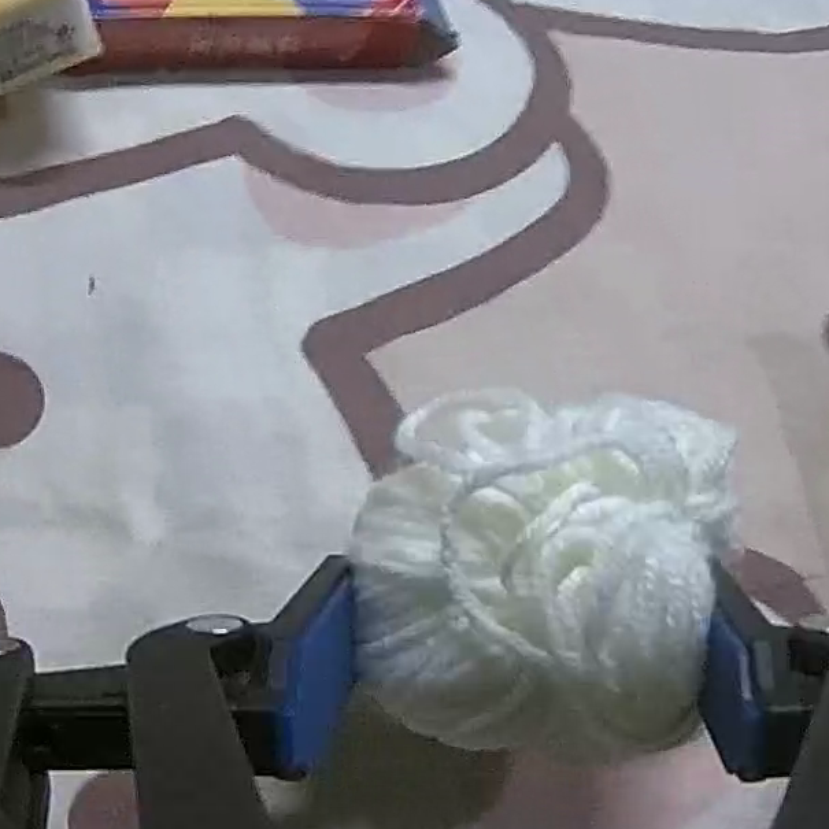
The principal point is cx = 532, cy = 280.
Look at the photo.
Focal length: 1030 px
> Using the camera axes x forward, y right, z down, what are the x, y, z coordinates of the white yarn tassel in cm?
(12.8, 0.2, 2.8)
